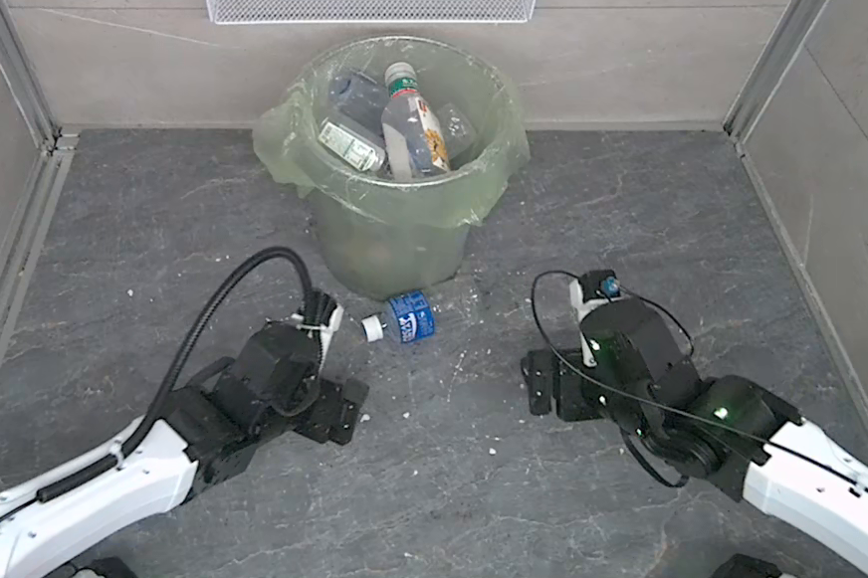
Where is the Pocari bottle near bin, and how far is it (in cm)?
(412, 317), 93.8 cm
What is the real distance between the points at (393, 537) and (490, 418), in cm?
18.9
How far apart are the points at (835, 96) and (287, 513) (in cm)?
94.3
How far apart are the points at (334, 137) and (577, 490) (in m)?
0.52
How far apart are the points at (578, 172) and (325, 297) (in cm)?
59.7
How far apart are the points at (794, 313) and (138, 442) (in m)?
0.90
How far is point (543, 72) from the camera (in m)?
1.18
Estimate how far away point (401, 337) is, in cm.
94.0
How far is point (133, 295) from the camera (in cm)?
102.5
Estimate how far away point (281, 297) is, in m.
1.02
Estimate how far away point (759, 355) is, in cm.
97.3
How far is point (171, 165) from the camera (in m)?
1.18
